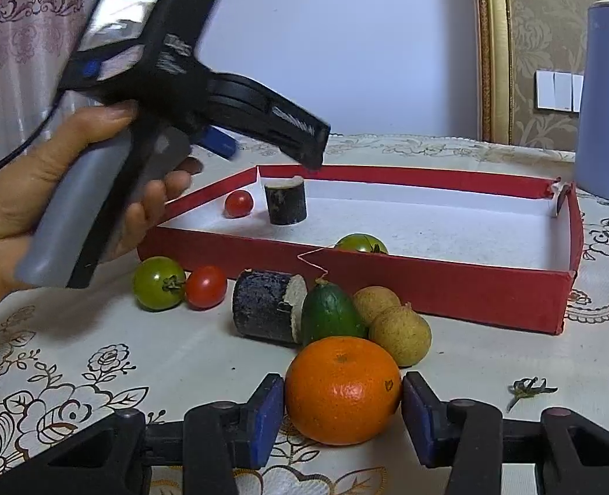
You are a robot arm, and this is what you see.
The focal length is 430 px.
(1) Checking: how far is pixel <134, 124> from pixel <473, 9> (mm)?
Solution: Estimated: 948 mm.
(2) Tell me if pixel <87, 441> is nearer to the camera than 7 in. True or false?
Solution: True
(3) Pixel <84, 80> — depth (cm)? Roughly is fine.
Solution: It's roughly 19 cm from the lens.
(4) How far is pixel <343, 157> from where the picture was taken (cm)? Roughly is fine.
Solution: It's about 63 cm away.
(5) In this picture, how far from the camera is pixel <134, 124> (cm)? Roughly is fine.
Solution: I'd estimate 20 cm.
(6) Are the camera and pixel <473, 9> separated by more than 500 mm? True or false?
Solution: True
